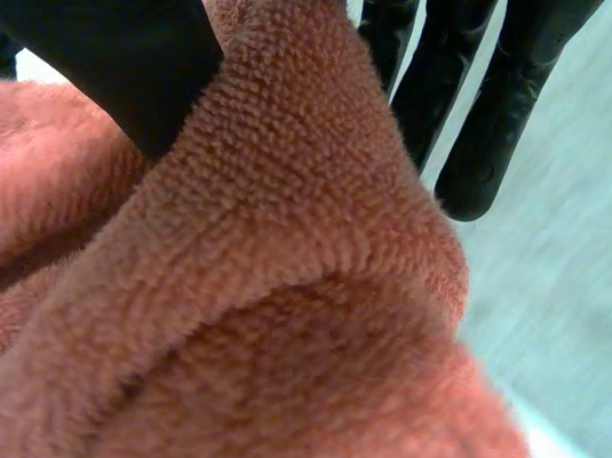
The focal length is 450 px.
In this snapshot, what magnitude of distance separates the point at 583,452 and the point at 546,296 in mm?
203

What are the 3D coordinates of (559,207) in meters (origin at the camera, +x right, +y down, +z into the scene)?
(0.334, -0.028, 0.575)

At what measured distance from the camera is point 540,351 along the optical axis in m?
0.60

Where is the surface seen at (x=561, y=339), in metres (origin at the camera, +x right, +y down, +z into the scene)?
(0.337, 0.146, 0.584)

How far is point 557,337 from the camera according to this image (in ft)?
1.92

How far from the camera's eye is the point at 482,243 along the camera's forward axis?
628mm

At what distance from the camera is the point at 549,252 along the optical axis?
0.58m

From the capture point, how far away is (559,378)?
588mm

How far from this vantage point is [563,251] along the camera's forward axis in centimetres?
57.6

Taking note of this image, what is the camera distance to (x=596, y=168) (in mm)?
550

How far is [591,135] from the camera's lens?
549mm

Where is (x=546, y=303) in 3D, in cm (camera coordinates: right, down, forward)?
(32.1, 9.9, 59.1)

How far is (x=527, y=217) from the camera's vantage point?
595mm

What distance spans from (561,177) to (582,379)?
0.869 feet

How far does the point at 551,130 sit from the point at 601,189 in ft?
0.32
